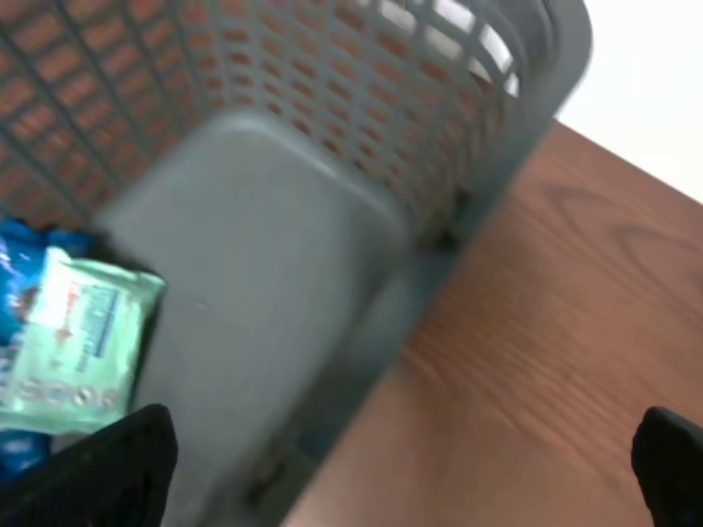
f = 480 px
<question>If the image centre were the origin and the x-axis pointed left, would the green wipes packet seen at (68, 390)'s x value be positive or negative?</question>
<answer>positive</answer>
<question>To slide the green wipes packet seen at (68, 390) toward the centre of the photo, which side of it should you push on, right or left?</question>
<answer>left</answer>
